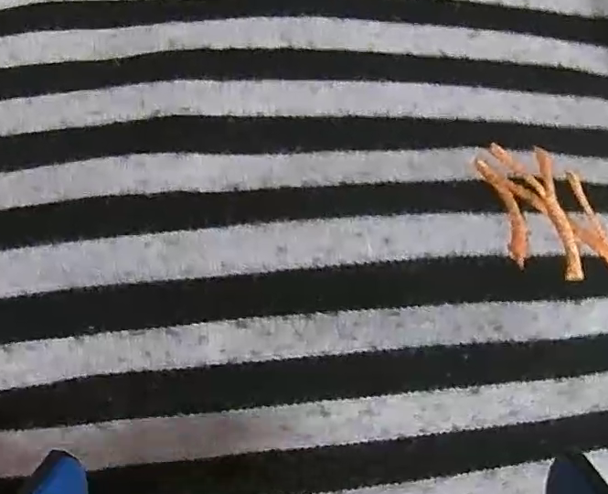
Can you tell how far the striped sweater at (176, 267) is from the camera, in centimetres? Answer: 16.2 cm
From this vantage point, how far off is point (274, 228), in centimetres? Answer: 17.0 cm
Find the distance between point (10, 397) and the striped sweater at (176, 267). Give it in centimetres. Answer: 6.2 cm
Estimate how far from the lens point (564, 185) is. Give it in centimetres. Answer: 19.2 cm
What's the camera's distance to point (588, 402), in centimetres? Answer: 17.0 cm
Range to point (413, 110), in centimetres? Answer: 19.2 cm
